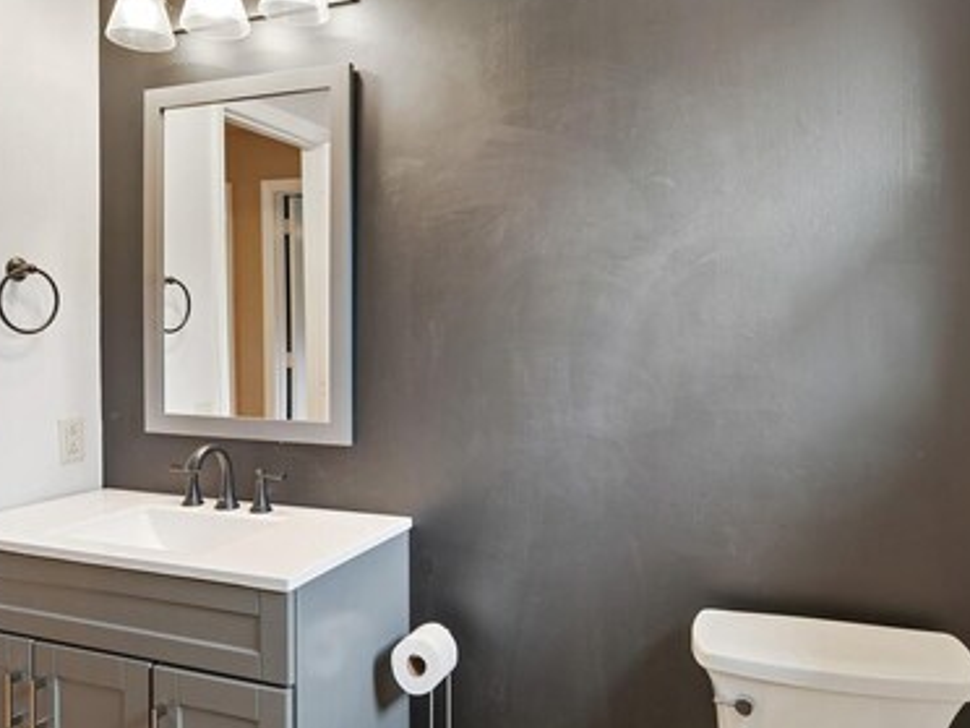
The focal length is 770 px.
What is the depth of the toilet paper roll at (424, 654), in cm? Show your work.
Endpoints: (396, 684), (451, 633)
Physical span ≈ 15.5 cm
Apparent span = √((451 - 396)² + (684 - 633)²) = 75 px
Distance from the camera = focal length · physical span / apparent span = 770 · 15.5 / 75 = 159.1 cm
